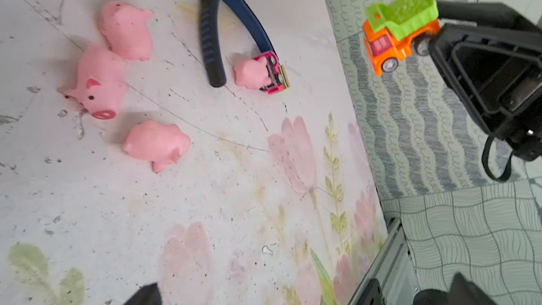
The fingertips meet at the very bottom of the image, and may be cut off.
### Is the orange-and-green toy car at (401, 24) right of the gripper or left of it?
right

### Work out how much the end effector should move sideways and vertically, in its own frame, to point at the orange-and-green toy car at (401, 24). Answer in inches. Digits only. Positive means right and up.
[2.2, 1.7]

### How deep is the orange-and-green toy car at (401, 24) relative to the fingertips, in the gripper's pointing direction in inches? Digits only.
5.3

